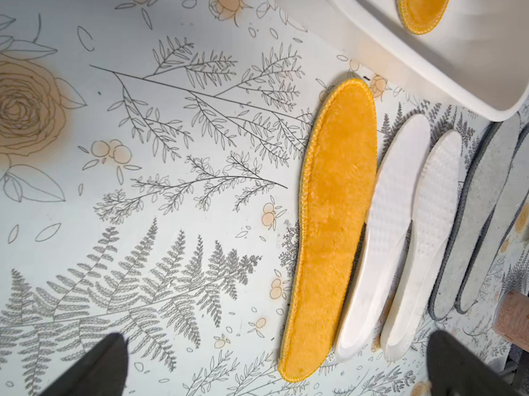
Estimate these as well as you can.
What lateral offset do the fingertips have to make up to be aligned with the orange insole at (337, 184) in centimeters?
5.1cm to the right, approximately.
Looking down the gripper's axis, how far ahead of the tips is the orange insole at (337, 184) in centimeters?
Roughly 15.1cm.
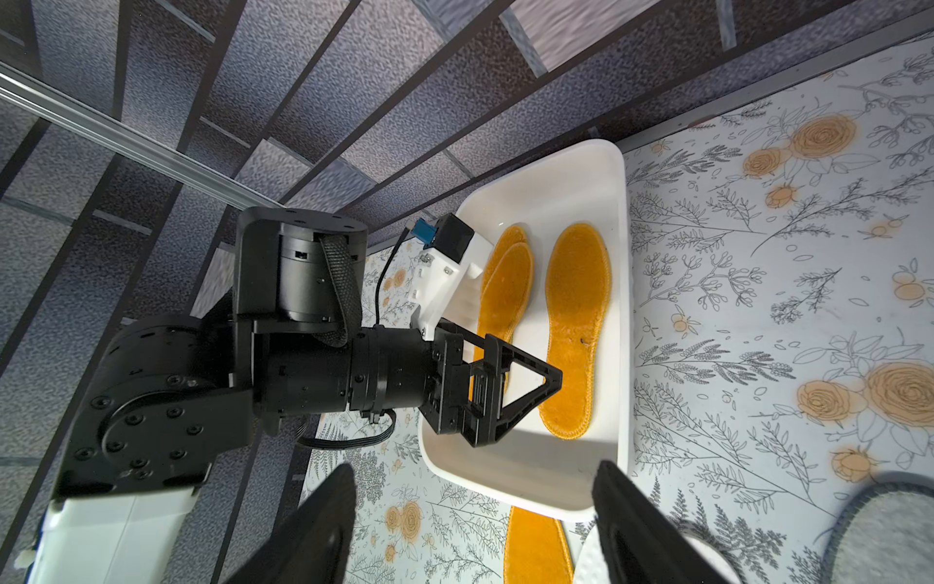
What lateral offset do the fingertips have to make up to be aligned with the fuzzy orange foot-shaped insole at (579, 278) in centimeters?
12.4cm to the right, approximately.
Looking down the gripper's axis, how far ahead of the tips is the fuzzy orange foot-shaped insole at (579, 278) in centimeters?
Roughly 28.9cm.
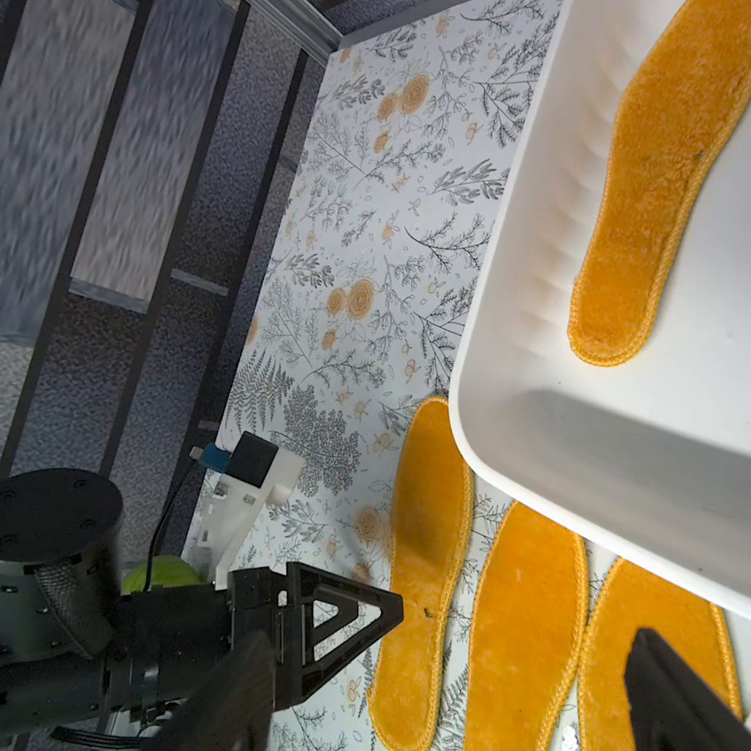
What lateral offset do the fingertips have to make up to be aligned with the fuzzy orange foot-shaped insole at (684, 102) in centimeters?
14.3cm to the right, approximately.
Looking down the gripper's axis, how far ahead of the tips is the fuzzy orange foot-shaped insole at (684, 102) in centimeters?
Roughly 27.7cm.
